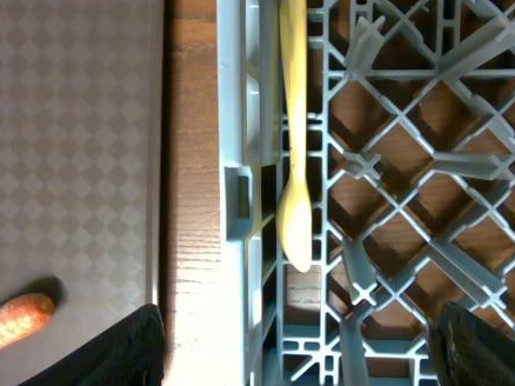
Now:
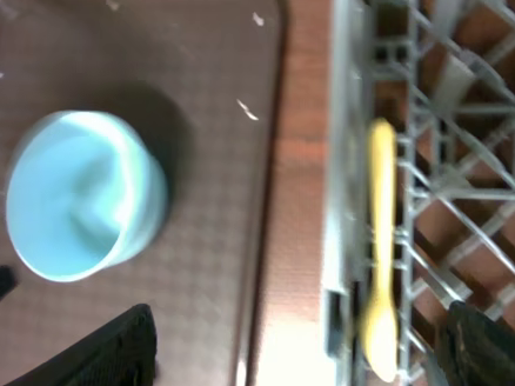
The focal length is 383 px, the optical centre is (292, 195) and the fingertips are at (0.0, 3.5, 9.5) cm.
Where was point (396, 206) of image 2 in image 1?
[310, 90]
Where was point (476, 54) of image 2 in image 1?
out of view
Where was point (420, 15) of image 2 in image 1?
out of view
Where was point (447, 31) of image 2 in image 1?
out of view
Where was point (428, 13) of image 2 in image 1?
out of view
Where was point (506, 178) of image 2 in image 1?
[423, 51]
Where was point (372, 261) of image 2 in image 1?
[286, 151]
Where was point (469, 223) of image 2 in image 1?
[386, 102]
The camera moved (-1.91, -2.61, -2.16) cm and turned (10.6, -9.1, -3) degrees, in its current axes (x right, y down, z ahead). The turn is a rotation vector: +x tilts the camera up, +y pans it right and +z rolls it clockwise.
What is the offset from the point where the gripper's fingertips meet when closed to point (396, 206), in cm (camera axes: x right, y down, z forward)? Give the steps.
Same point in image 1: (310, 90)
Lens distortion: small
Corrected for the turn = (310, 90) rotated by (-10.6, 9.1, 3) degrees = (374, 165)
Parallax in y = 165 - 206 = -41 px
Pixels from centre = 165 - 195 = -30 px
Depth = (focal length · move down - pixels from centre · move ahead) / parallax = (383 · (-2.61) - (-30) · (-2.16)) / (-41) = (-999.63 - 64.8) / (-41) = -1064.43 / (-41) = 26.0 cm
Right of the camera = (x - centre x) · depth / focal length = (396 - 292) · 26.0 / 383 = 7.1 cm
Down from the camera = (y - centre y) · depth / focal length = (206 - 195) · 26.0 / 383 = 0.7 cm
From the fingertips = (right, down, depth) - fingertips = (7.1, 0.7, 26.0) - (0.0, 3.5, 9.5) = (7.1, -2.8, 16.5) cm
Between the fingers? no
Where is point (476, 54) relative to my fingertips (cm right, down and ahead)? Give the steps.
Same point in image 1: out of view, so can't triangulate
Estimated depth ≈ 24.4 cm
Right of the camera = (x - centre x) · depth / focal length = (476 - 292) · 24.4 / 383 = 11.7 cm
Down from the camera = (y - centre y) · depth / focal length = (54 - 195) · 24.4 / 383 = -9.0 cm
From the fingertips = (right, down, depth) - fingertips = (11.7, -9.0, 24.4) - (0.0, 3.5, 9.5) = (11.7, -12.5, 14.9) cm
Between the fingers? no
